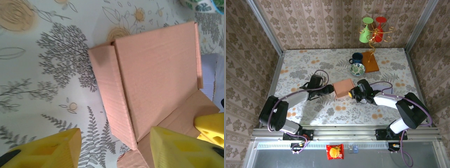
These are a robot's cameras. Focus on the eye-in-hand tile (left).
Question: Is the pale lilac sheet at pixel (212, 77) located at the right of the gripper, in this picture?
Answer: Yes

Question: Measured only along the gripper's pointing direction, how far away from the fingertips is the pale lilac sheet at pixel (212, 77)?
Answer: Looks like 17 cm.

